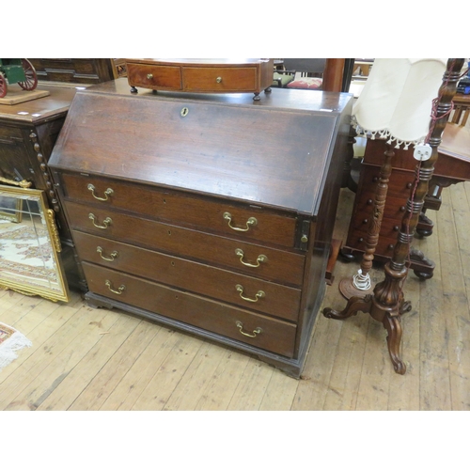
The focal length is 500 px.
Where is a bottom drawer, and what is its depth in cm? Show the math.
Position in the image: (194, 309)
Edges: (85, 274), (293, 343)
Apparent span = sqrt((293 - 85)^2 + (343 - 274)^2) = 219 px
Physical span ≈ 88.3 cm
Distance from the camera = focal length * physical span / apparent span = 500 * 88.3 / 219 = 201.6 cm
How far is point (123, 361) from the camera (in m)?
2.040
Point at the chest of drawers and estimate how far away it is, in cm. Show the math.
Position in the image: (208, 209)
Edges: (61, 133), (323, 271)
Apparent span = sqrt((323 - 61)^2 + (271 - 133)^2) = 296 px
Physical span ≈ 105.4 cm
Distance from the camera = focal length * physical span / apparent span = 500 * 105.4 / 296 = 178.0 cm
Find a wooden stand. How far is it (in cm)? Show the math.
Position in the image: (397, 265)
Edges: (397, 372), (456, 59)
Apparent span = sqrt((456 - 397)^2 + (372 - 59)^2) = 319 px
Physical span ≈ 122.0 cm
Distance from the camera = focal length * physical span / apparent span = 500 * 122.0 / 319 = 191.2 cm
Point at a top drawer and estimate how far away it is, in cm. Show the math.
Position in the image: (184, 209)
Edges: (64, 184), (295, 233)
Apparent span = sqrt((295 - 64)^2 + (233 - 184)^2) = 236 px
Physical span ≈ 82.3 cm
Distance from the camera = focal length * physical span / apparent span = 500 * 82.3 / 236 = 174.4 cm
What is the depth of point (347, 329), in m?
2.160
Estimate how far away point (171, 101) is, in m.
1.783
